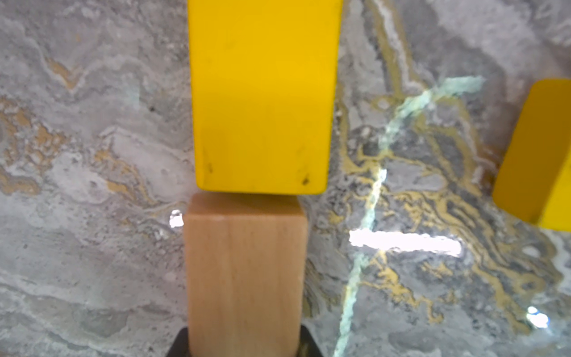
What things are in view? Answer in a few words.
Two yellow blocks, one tan block, a marbled surface
The point at <471, 149> and the point seen at <264, 45>: which one is nearer to the camera?
The point seen at <264, 45>
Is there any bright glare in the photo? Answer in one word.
Yes
Which is nearer to the camera, would you say: the point at <518, 255> or the tan bar seen at <245, 269>?
The tan bar seen at <245, 269>
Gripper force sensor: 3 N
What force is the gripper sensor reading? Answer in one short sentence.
The gripper force sensor reads 3 N.
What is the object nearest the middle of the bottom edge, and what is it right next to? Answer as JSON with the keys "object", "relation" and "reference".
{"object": "tan block", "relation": "next to", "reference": "yellow block"}
